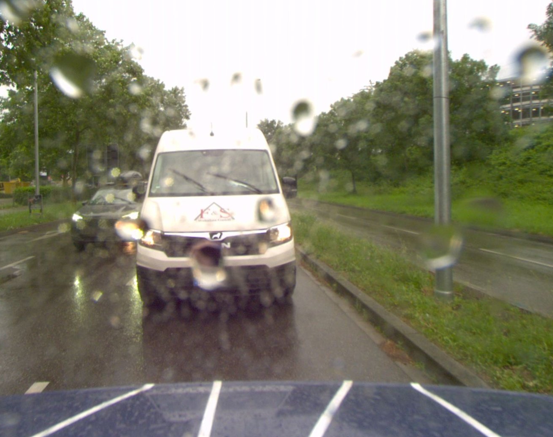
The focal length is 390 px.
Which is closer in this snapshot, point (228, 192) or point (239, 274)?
point (239, 274)

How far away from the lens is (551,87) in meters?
13.3

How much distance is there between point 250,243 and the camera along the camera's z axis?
14.2 feet

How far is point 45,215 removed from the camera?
17.8 meters

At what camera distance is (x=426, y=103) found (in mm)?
26595

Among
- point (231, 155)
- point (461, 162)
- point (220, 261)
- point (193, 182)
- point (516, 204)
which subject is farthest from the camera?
point (461, 162)

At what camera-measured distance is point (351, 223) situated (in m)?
17.7

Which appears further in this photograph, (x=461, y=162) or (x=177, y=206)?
(x=461, y=162)

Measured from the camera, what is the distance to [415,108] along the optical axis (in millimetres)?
23783

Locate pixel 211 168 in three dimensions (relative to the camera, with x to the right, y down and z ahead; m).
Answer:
(-1.16, -0.83, 6.37)

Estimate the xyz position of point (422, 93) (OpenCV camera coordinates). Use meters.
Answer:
(8.40, -7.46, 24.12)

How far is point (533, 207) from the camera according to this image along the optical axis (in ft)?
66.9

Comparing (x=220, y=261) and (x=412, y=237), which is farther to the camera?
(x=412, y=237)

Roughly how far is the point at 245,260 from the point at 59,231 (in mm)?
12724

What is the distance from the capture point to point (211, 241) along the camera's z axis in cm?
435

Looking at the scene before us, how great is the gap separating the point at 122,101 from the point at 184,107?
28449 mm

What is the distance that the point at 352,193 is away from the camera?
135ft

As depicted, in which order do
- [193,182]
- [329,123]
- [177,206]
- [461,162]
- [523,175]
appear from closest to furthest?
[177,206] < [193,182] < [461,162] < [523,175] < [329,123]

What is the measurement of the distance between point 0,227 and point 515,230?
18060 mm

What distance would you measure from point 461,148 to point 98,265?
20450 millimetres

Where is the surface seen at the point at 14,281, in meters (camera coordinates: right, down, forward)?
(-4.93, 1.19, 6.64)

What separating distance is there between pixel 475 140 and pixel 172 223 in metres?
21.3

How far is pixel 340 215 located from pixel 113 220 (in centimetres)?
1499
